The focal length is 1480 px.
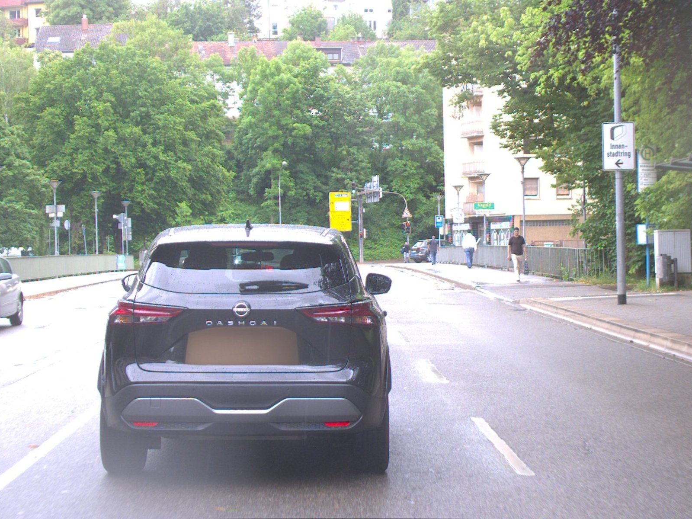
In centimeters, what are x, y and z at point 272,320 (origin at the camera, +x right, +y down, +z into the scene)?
(-42, 34, 846)

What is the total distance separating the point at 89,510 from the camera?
27.4 feet

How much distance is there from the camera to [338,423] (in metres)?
8.45

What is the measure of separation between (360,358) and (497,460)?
7.28ft

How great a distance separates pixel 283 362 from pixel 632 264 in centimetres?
3487

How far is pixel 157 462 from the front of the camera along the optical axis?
8.59 metres

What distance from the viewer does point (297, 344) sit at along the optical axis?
840cm

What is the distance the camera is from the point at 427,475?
9.62 m

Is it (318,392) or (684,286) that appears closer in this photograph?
(318,392)

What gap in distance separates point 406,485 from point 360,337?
115 cm

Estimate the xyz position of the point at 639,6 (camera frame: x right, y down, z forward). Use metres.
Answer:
(4.04, -3.46, 20.43)

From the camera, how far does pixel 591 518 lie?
8.11m

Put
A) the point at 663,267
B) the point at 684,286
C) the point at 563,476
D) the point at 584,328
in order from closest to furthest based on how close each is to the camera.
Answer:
the point at 563,476, the point at 584,328, the point at 684,286, the point at 663,267

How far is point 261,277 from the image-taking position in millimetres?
8481

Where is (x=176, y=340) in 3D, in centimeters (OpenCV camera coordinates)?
(-96, 46, 844)

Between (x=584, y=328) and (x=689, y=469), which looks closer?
(x=689, y=469)

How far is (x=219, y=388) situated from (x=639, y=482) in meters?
2.71

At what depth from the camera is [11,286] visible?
88.8 ft

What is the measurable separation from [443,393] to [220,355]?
622 centimetres

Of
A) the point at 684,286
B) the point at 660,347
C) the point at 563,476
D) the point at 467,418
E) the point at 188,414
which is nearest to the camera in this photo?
the point at 188,414

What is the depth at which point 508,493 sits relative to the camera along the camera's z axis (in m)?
8.96

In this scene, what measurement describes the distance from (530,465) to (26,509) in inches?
134

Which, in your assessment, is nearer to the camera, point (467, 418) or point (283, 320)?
point (283, 320)
